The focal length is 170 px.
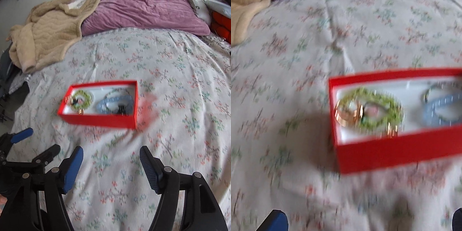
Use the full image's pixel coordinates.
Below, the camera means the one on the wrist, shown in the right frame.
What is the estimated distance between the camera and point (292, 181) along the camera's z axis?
7.90 inches

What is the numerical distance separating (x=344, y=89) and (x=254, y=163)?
0.446ft

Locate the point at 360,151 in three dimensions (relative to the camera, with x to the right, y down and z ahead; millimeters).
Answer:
(13, 32, 180)

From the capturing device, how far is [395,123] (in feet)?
0.661

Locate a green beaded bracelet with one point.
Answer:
(371, 111)

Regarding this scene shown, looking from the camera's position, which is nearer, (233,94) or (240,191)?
(240,191)

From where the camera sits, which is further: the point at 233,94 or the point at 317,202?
the point at 233,94

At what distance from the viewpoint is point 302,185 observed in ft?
0.641

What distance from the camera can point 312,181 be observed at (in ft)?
0.650

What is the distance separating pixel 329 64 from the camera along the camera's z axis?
326 millimetres

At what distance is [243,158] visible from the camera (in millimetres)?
234

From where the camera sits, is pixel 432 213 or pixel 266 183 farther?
pixel 266 183

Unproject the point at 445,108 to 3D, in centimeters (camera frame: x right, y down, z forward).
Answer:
(11.0, -1.1, 21.4)

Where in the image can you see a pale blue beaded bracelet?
(444, 109)

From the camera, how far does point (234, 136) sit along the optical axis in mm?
260

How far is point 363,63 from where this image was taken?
0.324 meters

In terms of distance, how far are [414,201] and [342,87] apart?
0.145 meters

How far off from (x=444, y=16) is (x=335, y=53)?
0.871 ft

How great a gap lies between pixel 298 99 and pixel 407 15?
29.3cm
